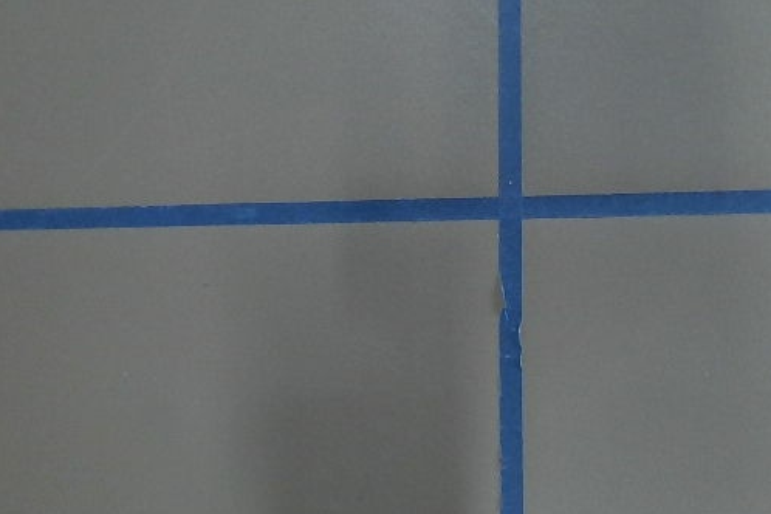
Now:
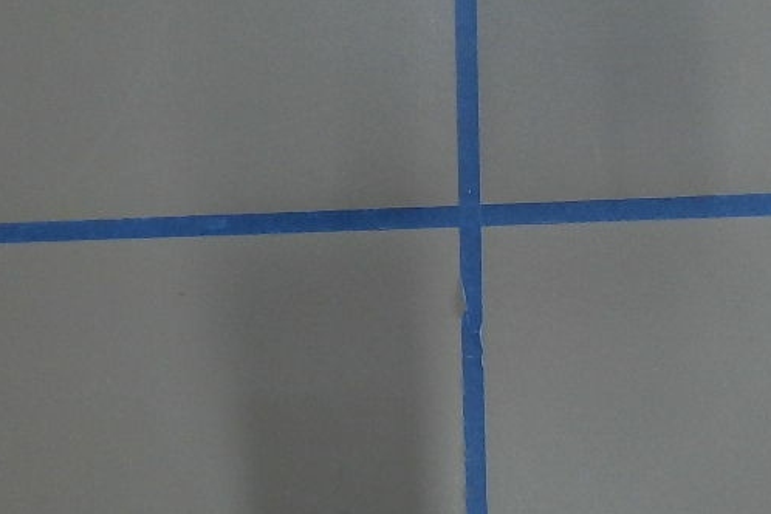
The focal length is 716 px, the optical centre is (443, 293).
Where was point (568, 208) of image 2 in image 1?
[615, 201]
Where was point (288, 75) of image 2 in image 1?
[324, 60]
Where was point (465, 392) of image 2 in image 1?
[502, 394]
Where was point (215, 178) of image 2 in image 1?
[245, 166]
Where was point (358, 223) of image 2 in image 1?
[392, 214]
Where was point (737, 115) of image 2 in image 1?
out of view
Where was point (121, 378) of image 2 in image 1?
[139, 373]
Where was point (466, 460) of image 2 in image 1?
[502, 468]
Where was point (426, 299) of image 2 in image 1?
[462, 295]
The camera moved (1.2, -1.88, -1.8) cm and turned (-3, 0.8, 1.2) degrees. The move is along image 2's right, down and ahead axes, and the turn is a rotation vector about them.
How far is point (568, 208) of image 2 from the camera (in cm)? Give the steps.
Same point in image 1: (615, 201)
Lens distortion: small
With the camera's turn undone = (615, 201) rotated by (3, -0.8, -1.2) degrees = (603, 159)
Disparity in y = 159 - 208 = -49 px
Pixels from centre = 159 - 293 = -134 px
Depth = (focal length * move down - pixels from centre * move ahead) / disparity = (716 * (-1.88) - (-134) * (-1.8)) / (-49) = (-1346.08 - 241.2) / (-49) = -1587.28 / (-49) = 32.4 cm
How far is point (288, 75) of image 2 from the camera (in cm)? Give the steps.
Same point in image 1: (324, 60)
Lens distortion: small
With the camera's turn undone = (324, 60) rotated by (3, -0.8, -1.2) degrees = (306, 20)
Disparity in y = 20 - 75 = -55 px
Pixels from centre = 20 - 293 = -273 px
Depth = (focal length * move down - pixels from centre * move ahead) / disparity = (716 * (-1.88) - (-273) * (-1.8)) / (-55) = (-1346.08 - 491.4) / (-55) = -1837.48 / (-55) = 33.4 cm
